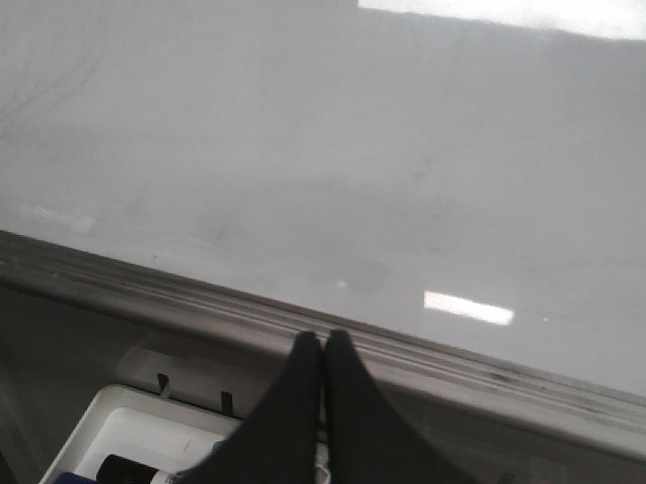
how much to move the arm left or right and up or down so it lines up with the dark-capped pen seen at 131,469
I need it in centimetres. Return JSON. Count right and down as positive.
Answer: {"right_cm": -10.8, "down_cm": 15.2}
Sideways distance, fingertips to the board seen at 303,152, in centimetres? Return JSON. Positive means right.
Answer: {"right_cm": -0.9}
Does the tray seen at 112,413 lie closer than 10 cm to the tips of the claw? Return JSON.
Answer: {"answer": false}
Is the board seen at 303,152 beyond where the jaws end up after a 5.5 cm advance along their pointing direction? Return JSON.
Answer: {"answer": true}
fingertips to the dark-capped pen seen at 131,469, forward component along the gripper's pointing direction only, in centimetres? Return JSON.
Answer: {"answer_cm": 11.7}
